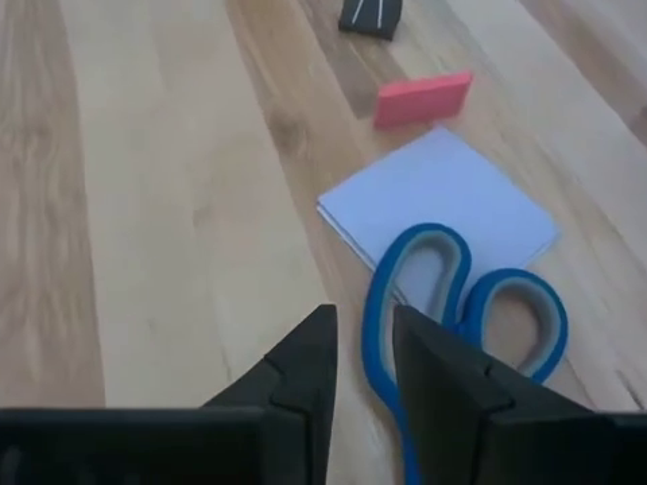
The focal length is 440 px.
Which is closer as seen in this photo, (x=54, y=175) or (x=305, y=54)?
(x=54, y=175)

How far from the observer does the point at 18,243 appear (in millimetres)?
182

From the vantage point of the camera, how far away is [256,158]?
8.10 inches

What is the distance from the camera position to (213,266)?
17.9 centimetres

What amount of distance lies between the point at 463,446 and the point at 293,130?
0.176 metres

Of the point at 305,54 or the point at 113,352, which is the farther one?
the point at 305,54

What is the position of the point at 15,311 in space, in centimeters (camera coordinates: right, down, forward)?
(-11.9, 2.7, 16.7)

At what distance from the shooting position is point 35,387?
15.4cm

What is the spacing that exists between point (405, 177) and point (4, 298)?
6.80 inches

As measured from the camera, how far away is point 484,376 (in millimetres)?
68

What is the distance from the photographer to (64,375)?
0.157m

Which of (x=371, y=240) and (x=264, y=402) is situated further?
(x=371, y=240)

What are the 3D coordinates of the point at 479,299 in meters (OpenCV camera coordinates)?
(0.057, 0.021, 0.160)

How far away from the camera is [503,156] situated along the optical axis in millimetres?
210

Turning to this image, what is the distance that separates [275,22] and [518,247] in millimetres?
184

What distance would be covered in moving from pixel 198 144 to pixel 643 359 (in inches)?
8.17

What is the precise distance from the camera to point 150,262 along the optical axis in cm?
17.9
